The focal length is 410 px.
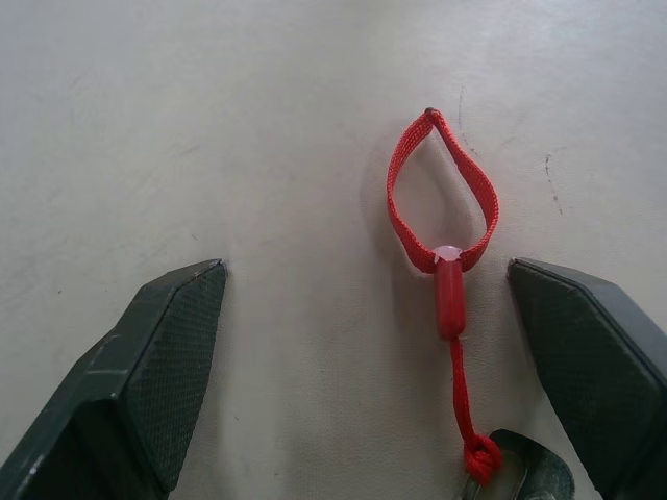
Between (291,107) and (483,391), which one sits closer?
(483,391)

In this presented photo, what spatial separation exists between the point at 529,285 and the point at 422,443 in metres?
0.041

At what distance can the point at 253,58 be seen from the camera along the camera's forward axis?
0.436 ft

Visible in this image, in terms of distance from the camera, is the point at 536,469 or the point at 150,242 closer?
the point at 536,469

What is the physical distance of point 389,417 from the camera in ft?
0.299

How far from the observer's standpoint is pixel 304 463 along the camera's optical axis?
0.293 ft

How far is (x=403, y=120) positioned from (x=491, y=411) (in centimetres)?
8.3

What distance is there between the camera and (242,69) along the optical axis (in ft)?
0.432

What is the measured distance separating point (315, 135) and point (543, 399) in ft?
0.297

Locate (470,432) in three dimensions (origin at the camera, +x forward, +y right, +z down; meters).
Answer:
(0.085, 0.029, 0.038)

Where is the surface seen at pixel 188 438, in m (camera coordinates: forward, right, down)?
(0.076, -0.027, 0.035)

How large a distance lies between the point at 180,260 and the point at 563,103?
0.121 meters

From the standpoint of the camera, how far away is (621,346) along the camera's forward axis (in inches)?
2.48

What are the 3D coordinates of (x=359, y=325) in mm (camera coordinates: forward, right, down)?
(100, 6, 18)

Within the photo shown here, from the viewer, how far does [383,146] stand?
11.9 cm

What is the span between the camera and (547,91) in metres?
0.126

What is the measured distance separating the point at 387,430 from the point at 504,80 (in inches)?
4.29

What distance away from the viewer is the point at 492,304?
101 millimetres

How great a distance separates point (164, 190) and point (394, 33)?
0.289ft

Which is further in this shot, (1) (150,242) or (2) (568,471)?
(1) (150,242)

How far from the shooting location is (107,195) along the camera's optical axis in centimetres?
11.6
